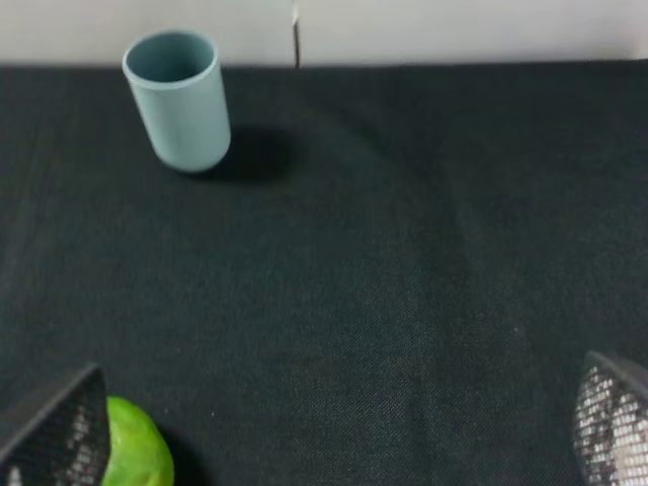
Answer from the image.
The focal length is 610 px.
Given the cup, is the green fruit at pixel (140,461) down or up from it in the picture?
Down.
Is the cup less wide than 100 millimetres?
Yes.
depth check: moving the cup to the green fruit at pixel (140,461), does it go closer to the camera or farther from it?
Closer.
